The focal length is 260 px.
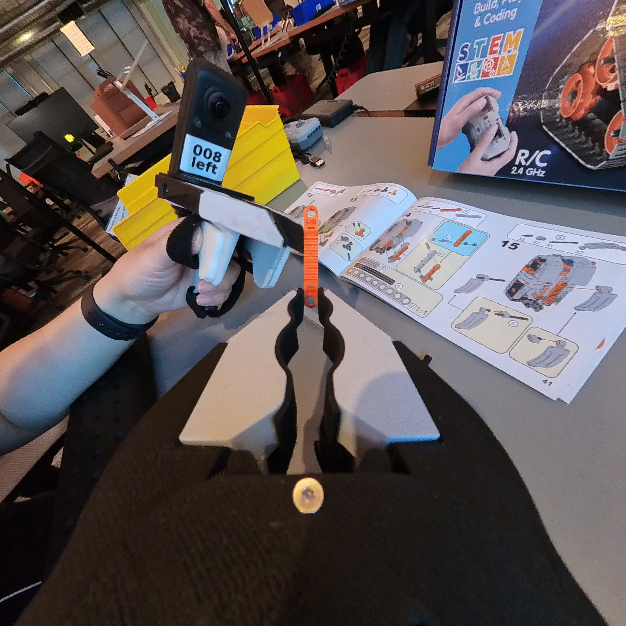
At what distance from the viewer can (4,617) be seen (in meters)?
0.185

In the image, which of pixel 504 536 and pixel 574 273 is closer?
pixel 504 536

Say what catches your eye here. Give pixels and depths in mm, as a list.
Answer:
- grey table [389,146]: 382 mm
- orange toothed beam [310,250]: 143 mm

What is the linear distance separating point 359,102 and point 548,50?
456 millimetres

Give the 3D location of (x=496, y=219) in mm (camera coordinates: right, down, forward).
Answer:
(156, -79, 223)

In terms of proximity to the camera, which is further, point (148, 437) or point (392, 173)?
point (392, 173)

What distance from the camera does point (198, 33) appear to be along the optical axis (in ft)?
5.857

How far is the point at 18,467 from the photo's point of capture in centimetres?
43.8

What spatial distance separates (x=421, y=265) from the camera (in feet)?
0.732

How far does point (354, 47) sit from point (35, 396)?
3.124 meters

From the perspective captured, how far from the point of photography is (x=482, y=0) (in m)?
0.190

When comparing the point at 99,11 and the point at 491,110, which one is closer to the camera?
the point at 491,110

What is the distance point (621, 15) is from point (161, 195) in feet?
0.947

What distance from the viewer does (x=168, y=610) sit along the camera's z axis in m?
0.038

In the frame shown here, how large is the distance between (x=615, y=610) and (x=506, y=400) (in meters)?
0.080

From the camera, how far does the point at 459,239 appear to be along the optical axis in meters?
0.225

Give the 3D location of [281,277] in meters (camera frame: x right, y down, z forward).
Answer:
(-0.037, -0.041, 0.305)

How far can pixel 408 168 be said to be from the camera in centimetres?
32.8
